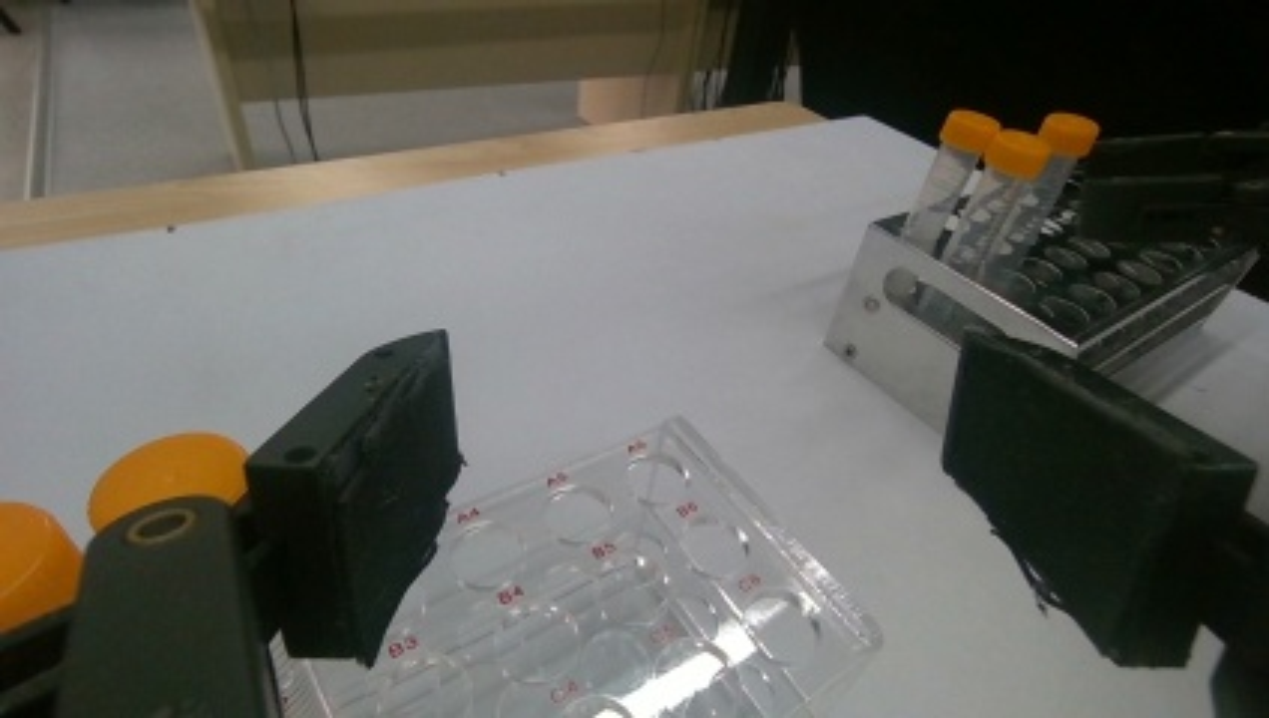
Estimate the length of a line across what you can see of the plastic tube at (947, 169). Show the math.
Real span ≈ 5.8 cm
Opposite edges: (909, 242), (977, 115)
Span in the image = √((977 - 909)² + (242 - 115)²) = 144 px
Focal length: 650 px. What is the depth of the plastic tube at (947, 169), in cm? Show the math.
Distance = focal length · real span / span in the image = 650 · 5.8 / 144 = 26.2 cm
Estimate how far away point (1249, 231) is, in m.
0.243
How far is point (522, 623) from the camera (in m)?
0.140
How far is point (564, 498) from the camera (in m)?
0.167
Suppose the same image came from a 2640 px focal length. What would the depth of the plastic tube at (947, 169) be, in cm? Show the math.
Distance = focal length · real span / span in the image = 2640 · 5.8 / 144 = 106.3 cm
